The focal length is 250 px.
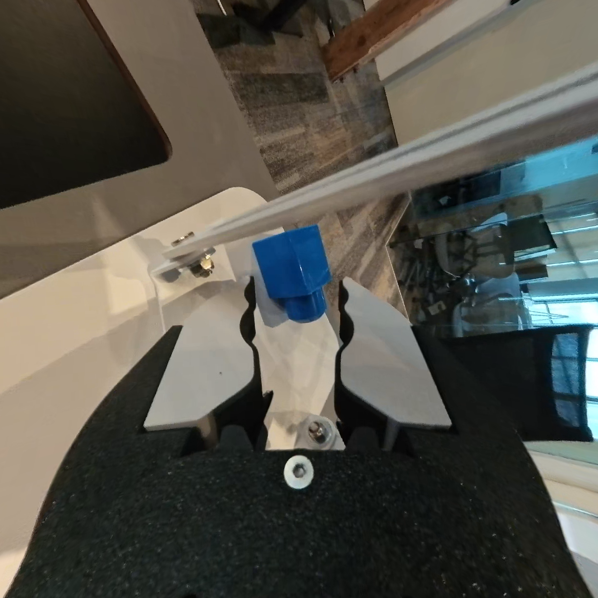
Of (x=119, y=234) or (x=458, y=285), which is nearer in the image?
(x=119, y=234)

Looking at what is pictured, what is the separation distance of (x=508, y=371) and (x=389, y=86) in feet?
10.265

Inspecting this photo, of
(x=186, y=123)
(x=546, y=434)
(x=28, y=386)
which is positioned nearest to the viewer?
(x=28, y=386)

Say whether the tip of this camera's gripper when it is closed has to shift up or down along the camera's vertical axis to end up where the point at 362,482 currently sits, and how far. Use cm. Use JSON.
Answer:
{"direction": "down", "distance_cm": 4.4}

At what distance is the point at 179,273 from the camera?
0.115 m

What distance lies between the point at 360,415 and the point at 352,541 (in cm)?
3.0

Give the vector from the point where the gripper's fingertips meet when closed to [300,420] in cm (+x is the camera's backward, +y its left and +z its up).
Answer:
(-3.1, -0.1, -9.4)

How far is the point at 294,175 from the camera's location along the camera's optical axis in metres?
1.350

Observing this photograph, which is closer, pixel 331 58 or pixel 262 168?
pixel 262 168

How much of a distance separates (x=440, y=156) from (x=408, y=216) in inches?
132.49

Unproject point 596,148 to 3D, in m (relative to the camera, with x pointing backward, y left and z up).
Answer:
(-2.446, -2.901, 1.468)

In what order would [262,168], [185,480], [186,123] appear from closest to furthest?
[185,480]
[186,123]
[262,168]

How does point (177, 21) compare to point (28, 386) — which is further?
point (177, 21)

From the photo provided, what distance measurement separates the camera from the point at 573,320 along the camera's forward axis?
420.9 cm

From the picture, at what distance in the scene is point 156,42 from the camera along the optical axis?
123 mm

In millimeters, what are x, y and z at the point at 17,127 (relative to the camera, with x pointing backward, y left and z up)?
(-84, 94, 58)

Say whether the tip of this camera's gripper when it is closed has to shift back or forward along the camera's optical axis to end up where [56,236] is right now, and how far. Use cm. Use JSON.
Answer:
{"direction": "back", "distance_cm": 5.3}

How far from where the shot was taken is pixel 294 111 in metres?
1.385

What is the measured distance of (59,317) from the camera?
0.086 metres

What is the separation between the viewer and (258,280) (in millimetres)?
155

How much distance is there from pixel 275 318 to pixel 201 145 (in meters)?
0.107

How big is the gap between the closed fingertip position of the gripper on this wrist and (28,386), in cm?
11.3

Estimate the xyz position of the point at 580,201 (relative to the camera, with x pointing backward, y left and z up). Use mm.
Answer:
(-2656, -2976, 1037)

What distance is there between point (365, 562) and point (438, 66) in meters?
3.529

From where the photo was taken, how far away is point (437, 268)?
2.656m

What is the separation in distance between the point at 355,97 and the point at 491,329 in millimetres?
2858

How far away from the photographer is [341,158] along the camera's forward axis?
178.9cm
